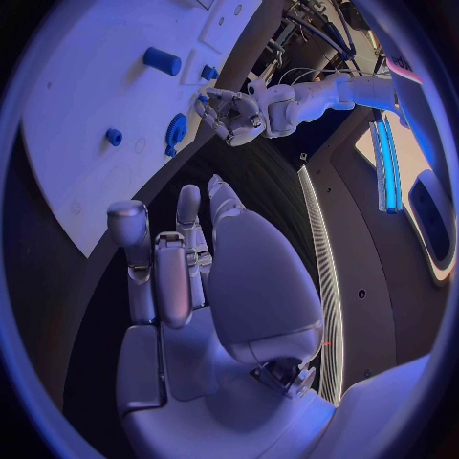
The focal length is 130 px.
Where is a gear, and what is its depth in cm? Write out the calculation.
Location: (176, 129)
Edge pixels: (165, 152), (184, 115)
Apparent size = √((184 − 165)² + (152 − 115)²) = 42 px
Real size ≈ 7.5 cm
Distance from the camera = focal length × real size ÷ apparent size = 130 × 7.5 ÷ 42 = 23.2 cm
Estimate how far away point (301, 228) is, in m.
1.79
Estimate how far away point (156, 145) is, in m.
0.20
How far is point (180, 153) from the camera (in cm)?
37.3
